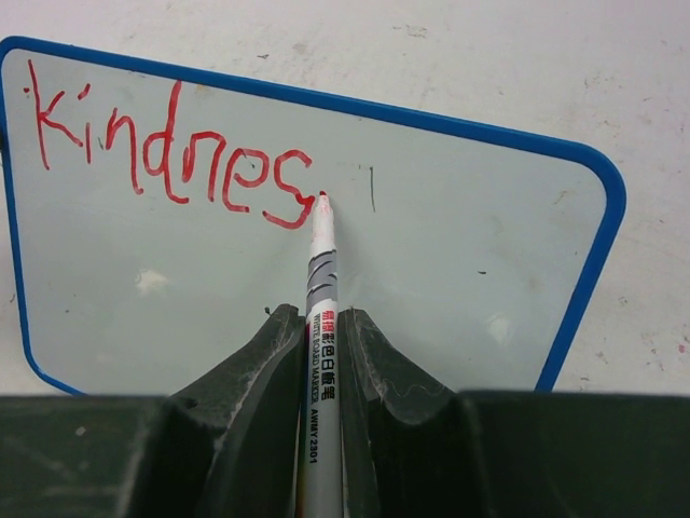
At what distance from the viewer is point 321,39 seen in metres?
0.483

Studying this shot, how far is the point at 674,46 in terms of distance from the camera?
450 millimetres

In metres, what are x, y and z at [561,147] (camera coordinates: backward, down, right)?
(-0.162, -0.038, 0.074)

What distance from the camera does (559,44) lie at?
460 millimetres

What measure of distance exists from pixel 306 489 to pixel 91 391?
0.247 metres

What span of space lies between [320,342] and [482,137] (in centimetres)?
9.7

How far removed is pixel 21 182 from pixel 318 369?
23.3 centimetres

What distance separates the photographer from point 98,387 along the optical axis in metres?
0.286

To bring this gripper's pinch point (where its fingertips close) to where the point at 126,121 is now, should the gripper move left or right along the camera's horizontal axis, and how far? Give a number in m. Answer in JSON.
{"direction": "left", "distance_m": 0.096}

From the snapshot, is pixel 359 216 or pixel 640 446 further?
pixel 359 216

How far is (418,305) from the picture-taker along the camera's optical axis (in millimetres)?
197

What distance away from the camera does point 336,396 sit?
4.46 inches

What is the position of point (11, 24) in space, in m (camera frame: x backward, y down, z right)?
(-0.530, -0.275, -0.391)

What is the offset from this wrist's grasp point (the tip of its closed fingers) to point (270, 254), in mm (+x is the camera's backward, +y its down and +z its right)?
(-65, -20, -26)

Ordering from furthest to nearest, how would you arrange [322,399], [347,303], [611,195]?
[347,303] > [611,195] > [322,399]

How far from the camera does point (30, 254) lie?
0.270m

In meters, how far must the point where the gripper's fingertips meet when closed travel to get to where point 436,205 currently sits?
0.067

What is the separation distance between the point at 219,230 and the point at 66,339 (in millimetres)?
144

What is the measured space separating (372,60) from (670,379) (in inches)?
14.34

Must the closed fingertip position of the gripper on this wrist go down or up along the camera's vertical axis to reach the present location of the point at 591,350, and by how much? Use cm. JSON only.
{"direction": "down", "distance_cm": 4.3}

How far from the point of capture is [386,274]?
19.8 cm

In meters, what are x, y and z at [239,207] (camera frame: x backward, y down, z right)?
(-0.212, -0.023, -0.048)

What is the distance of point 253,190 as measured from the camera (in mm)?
207

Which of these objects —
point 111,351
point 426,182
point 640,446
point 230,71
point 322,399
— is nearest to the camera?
point 640,446

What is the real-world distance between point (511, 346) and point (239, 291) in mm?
125

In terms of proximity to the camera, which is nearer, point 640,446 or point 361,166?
point 640,446

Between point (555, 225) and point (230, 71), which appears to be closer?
point (555, 225)
